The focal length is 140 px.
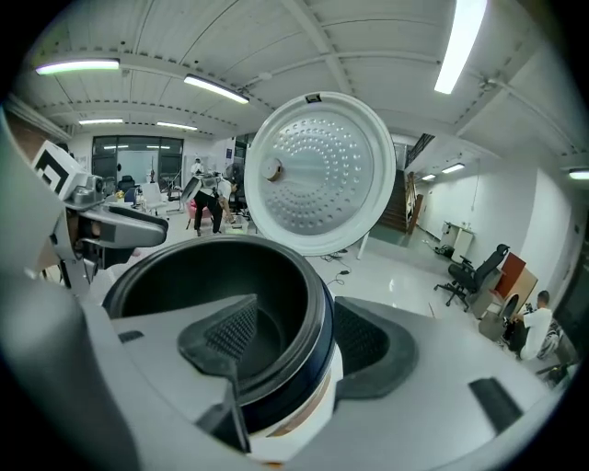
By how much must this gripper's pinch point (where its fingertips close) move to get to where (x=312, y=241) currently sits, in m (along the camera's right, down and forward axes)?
(0.037, -0.035, 0.110)

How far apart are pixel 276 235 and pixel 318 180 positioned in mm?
119

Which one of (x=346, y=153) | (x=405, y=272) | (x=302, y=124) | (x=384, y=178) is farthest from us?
(x=405, y=272)

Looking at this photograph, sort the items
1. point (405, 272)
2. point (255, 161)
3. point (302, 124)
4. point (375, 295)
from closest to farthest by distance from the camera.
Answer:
1. point (302, 124)
2. point (255, 161)
3. point (375, 295)
4. point (405, 272)

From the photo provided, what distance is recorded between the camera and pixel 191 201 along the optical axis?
2.454m

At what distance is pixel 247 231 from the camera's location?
2455 millimetres

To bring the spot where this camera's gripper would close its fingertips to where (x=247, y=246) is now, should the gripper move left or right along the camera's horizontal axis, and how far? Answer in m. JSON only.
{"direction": "left", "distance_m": 0.054}

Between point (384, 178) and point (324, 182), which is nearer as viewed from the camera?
point (384, 178)

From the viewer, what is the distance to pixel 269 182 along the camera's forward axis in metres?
0.259

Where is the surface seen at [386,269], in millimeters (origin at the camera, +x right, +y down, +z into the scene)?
(1571, 670, 2036)

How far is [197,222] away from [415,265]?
14.768 feet

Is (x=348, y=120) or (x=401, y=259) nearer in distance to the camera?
(x=348, y=120)

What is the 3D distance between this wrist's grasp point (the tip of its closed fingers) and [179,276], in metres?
0.151

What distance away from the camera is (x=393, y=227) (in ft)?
12.966

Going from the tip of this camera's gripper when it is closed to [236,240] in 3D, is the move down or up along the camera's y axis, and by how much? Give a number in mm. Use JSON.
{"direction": "up", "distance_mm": 39}

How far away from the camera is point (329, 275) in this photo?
1795mm

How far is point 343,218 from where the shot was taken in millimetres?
190

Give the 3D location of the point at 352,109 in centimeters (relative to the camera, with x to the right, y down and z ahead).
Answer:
(8.1, -16.8, 14.8)

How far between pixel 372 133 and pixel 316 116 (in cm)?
9.7

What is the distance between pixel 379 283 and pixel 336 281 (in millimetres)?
670

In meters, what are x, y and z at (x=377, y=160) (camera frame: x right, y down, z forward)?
(0.106, -0.088, 0.149)

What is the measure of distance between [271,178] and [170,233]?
3046mm

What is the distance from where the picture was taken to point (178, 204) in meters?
3.568

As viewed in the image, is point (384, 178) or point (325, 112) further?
point (325, 112)

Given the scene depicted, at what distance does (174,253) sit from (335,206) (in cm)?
23.0

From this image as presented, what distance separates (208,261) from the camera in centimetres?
17.1

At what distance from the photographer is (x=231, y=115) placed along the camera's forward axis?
3028 millimetres
